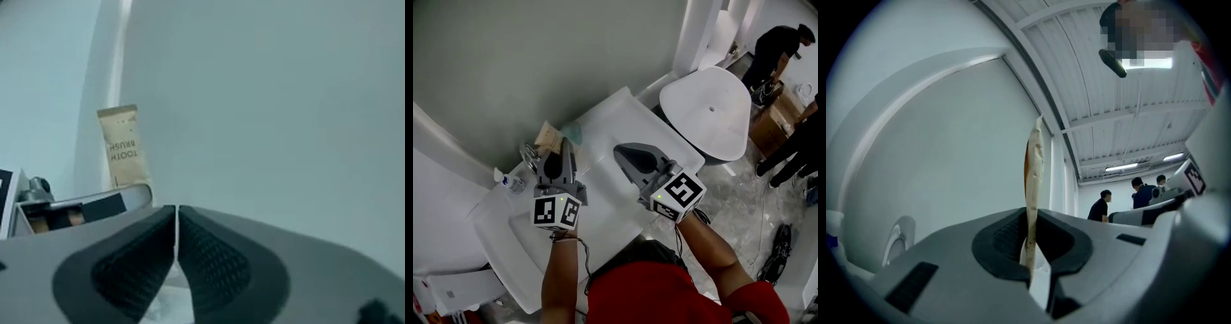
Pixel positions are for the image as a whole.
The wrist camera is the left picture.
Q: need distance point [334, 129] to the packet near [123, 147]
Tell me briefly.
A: Roughly 22.8 inches in a straight line.
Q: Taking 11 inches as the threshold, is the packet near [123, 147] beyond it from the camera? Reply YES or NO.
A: NO
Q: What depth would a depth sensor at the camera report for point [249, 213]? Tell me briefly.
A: Around 22.3 inches.
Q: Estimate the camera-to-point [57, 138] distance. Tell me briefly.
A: The depth is 20.1 inches.
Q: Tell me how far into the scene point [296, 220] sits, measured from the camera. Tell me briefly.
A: The depth is 21.5 inches.
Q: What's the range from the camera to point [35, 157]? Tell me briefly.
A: It's about 21.0 inches away.
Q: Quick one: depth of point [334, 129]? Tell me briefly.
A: Roughly 20.7 inches from the viewpoint.
